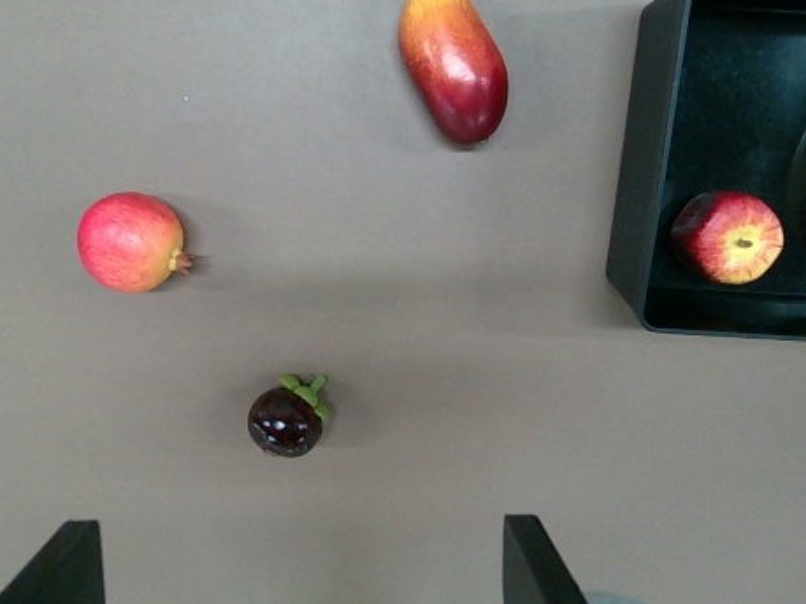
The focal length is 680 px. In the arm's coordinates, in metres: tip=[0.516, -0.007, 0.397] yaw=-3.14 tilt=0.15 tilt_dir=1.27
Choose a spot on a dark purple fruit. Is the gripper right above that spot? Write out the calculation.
Dark purple fruit: pixel (287, 417)
Spot straight below the gripper: (359, 237)
Offset right in the image ≈ -0.058 m
Offset up in the image ≈ -0.135 m
Image right, in the arm's axes = (cos(yaw), sin(yaw)) = (cos(-3.14), sin(-3.14)) = (-1.000, -0.002)
Image up, in the arm's axes = (-sin(yaw), cos(yaw)) = (0.002, -1.000)
Move = offset right * image right + offset up * image up = -0.058 * (-1.000, -0.002) + (-0.135) * (0.002, -1.000) = (0.058, 0.135) m
New position = tip + move = (0.516, -0.007) + (0.058, 0.135) = (0.574, 0.128) m
Distance to move = sqrt(0.058^2 + 0.135^2) = 0.147 m
Lined up (within 0.02 m)? 0.147 >= 0.02, so no
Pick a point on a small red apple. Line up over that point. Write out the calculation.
Small red apple: pixel (727, 236)
Spot straight below the gripper: (359, 237)
Offset right in the image ≈ 0.267 m
Offset up in the image ≈ 0.010 m
Image right, in the arm's axes = (cos(yaw), sin(yaw)) = (cos(-3.14), sin(-3.14)) = (-1.000, -0.002)
Image up, in the arm's axes = (-sin(yaw), cos(yaw)) = (0.002, -1.000)
Move = offset right * image right + offset up * image up = 0.267 * (-1.000, -0.002) + 0.010 * (0.002, -1.000) = (-0.267, -0.011) m
New position = tip + move = (0.516, -0.007) + (-0.267, -0.011) = (0.249, -0.018) m
Distance to move = sqrt((-0.267)^2 + (-0.011)^2) = 0.267 m
Lined up before moving (within 0.02 m)? 0.267 >= 0.02, so no
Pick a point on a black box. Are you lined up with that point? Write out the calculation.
Black box: pixel (647, 130)
Spot straight below the gripper: (359, 237)
Offset right in the image ≈ 0.206 m
Offset up in the image ≈ 0.085 m
Image right, in the arm's axes = (cos(yaw), sin(yaw)) = (cos(-3.14), sin(-3.14)) = (-1.000, -0.002)
Image up, in the arm's axes = (-sin(yaw), cos(yaw)) = (0.002, -1.000)
Move = offset right * image right + offset up * image up = 0.206 * (-1.000, -0.002) + 0.085 * (0.002, -1.000) = (-0.206, -0.085) m
New position = tip + move = (0.516, -0.007) + (-0.206, -0.085) = (0.310, -0.092) m
Distance to move = sqrt((-0.206)^2 + (-0.085)^2) = 0.223 m
Lined up (within 0.02 m)? 0.223 >= 0.02, so no
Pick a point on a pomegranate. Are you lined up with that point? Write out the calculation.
Pomegranate: pixel (134, 241)
Spot straight below the gripper: (359, 237)
Offset right in the image ≈ -0.163 m
Offset up in the image ≈ 0.011 m
Image right, in the arm's axes = (cos(yaw), sin(yaw)) = (cos(-3.14), sin(-3.14)) = (-1.000, -0.002)
Image up, in the arm's axes = (-sin(yaw), cos(yaw)) = (0.002, -1.000)
Move = offset right * image right + offset up * image up = -0.163 * (-1.000, -0.002) + 0.011 * (0.002, -1.000) = (0.163, -0.011) m
New position = tip + move = (0.516, -0.007) + (0.163, -0.011) = (0.679, -0.018) m
Distance to move = sqrt(0.163^2 + (-0.011)^2) = 0.163 m
Lined up (within 0.02 m)? 0.163 >= 0.02, so no
